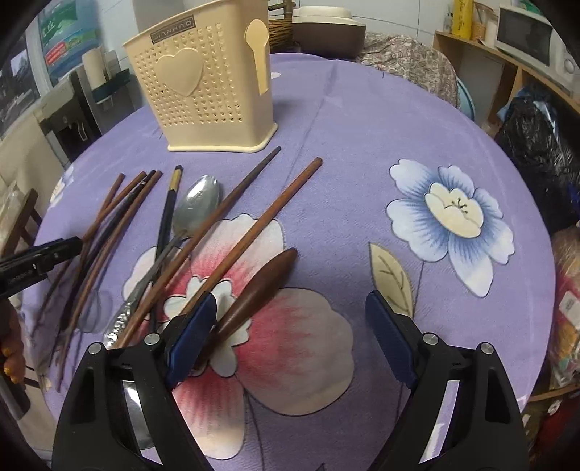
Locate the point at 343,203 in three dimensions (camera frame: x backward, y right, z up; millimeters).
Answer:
(-166, 40, 23)

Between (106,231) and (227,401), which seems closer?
(227,401)

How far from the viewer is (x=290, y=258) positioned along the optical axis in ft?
0.45

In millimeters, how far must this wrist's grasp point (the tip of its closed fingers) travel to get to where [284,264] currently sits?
19

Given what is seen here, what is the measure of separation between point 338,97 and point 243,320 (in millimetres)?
320

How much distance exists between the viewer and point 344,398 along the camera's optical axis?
0.300 feet

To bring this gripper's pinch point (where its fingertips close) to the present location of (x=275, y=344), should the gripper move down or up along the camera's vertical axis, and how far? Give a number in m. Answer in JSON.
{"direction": "down", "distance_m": 0.025}

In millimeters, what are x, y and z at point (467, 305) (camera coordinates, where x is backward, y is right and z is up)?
(-110, 120, -49)

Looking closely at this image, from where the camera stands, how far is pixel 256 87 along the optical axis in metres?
0.17

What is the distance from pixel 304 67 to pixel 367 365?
532 millimetres

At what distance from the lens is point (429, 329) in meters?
0.11

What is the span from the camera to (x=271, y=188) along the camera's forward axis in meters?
0.18

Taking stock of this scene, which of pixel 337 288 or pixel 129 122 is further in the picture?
pixel 129 122

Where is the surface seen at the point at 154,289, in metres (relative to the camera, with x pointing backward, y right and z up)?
(-0.125, -0.090, -0.037)

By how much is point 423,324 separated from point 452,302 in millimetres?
29

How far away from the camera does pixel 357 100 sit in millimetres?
279

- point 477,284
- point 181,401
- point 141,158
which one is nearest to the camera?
point 181,401

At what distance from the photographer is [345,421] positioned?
0.08 metres

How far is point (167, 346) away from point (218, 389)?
0.178 feet

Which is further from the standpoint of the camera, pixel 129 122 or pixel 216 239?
pixel 129 122

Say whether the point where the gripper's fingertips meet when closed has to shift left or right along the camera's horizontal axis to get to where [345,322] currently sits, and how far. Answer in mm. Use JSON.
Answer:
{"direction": "right", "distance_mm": 30}

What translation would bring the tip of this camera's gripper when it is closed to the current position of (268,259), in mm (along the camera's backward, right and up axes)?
(-14, -15, 20)

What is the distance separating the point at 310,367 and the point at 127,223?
19.7 centimetres

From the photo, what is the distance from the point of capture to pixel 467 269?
0.12 metres

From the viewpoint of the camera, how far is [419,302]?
118mm

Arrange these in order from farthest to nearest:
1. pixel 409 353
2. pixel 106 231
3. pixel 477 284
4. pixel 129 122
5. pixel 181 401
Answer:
pixel 129 122, pixel 106 231, pixel 477 284, pixel 181 401, pixel 409 353
